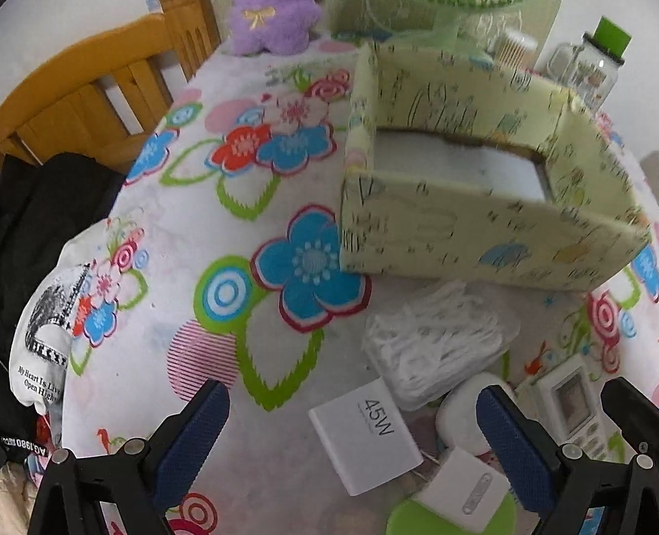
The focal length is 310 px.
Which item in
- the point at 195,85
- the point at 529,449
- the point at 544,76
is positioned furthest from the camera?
the point at 544,76

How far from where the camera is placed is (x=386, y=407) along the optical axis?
0.149 m

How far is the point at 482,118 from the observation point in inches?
8.66

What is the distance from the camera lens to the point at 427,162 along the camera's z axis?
244mm

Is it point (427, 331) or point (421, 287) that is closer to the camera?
point (427, 331)

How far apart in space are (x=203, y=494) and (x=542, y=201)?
0.262 m

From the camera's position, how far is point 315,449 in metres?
0.162

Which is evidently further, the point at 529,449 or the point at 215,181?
the point at 215,181

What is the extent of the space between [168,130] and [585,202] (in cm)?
42.2

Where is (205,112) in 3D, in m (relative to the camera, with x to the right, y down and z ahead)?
(-0.147, -0.185, 0.304)

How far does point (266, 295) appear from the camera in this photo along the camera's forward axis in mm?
206

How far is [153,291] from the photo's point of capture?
8.31 inches

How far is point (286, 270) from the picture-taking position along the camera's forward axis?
21.3 centimetres

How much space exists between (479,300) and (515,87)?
0.182m

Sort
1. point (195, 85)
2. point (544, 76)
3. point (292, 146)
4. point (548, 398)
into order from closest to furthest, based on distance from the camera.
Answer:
point (548, 398), point (292, 146), point (195, 85), point (544, 76)

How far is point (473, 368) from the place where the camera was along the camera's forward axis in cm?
16.1

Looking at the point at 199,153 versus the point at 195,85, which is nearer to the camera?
the point at 199,153

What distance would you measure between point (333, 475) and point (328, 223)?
0.576ft

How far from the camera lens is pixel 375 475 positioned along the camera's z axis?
0.434 ft

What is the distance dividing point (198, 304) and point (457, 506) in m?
0.212

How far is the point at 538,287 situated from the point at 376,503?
19.0cm

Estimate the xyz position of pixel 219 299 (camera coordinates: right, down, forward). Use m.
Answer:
(-0.078, 0.021, 0.206)

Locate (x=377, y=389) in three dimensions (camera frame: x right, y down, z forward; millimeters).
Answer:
(26, 66, 153)
